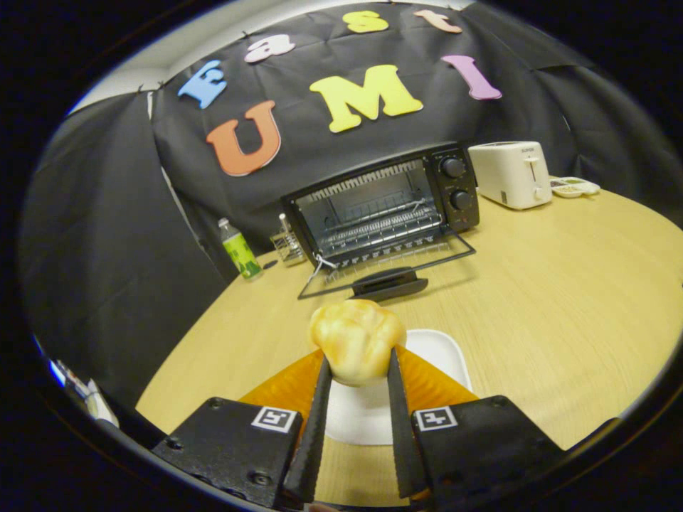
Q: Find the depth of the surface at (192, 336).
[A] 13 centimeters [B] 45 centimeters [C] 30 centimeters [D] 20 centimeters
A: B
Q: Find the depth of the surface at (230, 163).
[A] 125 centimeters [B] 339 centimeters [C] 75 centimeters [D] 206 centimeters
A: C
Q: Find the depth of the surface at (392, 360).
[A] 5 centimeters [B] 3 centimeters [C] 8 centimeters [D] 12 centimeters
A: D
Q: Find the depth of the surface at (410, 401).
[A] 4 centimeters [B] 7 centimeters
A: B
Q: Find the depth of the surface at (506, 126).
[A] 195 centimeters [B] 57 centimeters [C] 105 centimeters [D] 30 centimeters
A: B
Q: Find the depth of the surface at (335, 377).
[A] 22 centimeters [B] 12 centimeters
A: B
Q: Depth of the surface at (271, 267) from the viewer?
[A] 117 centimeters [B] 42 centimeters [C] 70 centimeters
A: C
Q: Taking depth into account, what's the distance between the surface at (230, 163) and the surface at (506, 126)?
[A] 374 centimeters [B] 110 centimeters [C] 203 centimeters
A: B
